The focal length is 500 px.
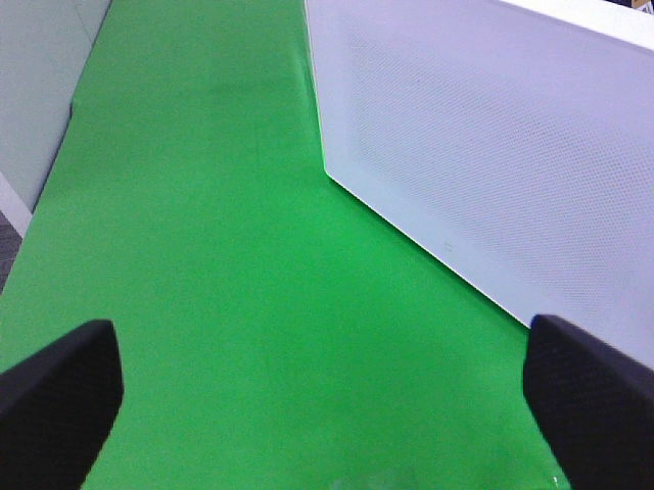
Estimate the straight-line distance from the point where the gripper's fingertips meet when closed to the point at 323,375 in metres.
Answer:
0.295

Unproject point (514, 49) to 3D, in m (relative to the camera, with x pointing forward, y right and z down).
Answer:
(0.288, 0.107, -0.098)

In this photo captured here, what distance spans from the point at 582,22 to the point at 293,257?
0.314m

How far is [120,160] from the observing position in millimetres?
626

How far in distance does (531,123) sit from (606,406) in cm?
24.3

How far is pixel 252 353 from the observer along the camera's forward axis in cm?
42.2

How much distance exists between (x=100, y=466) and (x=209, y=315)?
0.138 metres

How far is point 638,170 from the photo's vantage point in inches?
10.44

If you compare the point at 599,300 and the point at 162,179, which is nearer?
the point at 599,300

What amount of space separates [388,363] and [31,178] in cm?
47.0

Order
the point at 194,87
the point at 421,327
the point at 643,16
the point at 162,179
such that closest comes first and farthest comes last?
the point at 643,16 → the point at 421,327 → the point at 162,179 → the point at 194,87

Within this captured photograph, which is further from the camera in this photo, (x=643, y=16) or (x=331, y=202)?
(x=331, y=202)

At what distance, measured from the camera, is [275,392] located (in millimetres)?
396

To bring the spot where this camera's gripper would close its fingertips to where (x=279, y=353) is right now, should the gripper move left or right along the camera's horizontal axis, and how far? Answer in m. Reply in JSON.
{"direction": "left", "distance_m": 0.038}

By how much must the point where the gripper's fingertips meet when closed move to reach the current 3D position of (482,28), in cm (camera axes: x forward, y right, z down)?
(17.7, 9.3, -14.6)

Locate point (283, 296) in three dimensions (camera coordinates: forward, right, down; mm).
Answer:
(459, -38, 67)

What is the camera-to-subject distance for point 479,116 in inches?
13.18

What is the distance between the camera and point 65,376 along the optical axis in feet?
0.317

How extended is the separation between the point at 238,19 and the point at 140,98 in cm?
25.0

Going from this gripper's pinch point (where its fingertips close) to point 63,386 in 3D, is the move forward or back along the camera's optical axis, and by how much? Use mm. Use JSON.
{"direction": "back", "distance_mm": 25}

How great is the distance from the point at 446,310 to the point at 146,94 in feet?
1.751

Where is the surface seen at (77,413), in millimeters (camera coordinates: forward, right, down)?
(101, -49, 38)

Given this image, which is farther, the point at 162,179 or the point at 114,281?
the point at 162,179

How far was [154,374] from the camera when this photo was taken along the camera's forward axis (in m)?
0.418

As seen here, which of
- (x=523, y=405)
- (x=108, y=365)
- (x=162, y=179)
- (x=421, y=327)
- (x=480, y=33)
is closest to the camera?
(x=108, y=365)

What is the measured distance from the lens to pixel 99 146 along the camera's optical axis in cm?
65.1

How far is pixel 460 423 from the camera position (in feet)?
1.200
